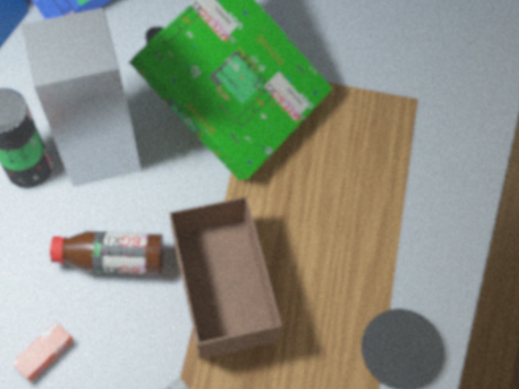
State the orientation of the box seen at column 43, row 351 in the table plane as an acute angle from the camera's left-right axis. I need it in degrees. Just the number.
49
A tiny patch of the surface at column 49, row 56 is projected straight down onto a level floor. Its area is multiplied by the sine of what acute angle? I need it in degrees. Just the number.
90
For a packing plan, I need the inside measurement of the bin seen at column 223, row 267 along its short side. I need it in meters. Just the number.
0.08
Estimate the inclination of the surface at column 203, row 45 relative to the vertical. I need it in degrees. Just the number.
62
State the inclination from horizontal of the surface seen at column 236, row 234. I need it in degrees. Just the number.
0
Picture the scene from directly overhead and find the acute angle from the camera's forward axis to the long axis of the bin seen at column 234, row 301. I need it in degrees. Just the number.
18
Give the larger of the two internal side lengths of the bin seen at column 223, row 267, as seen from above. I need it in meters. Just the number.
0.15
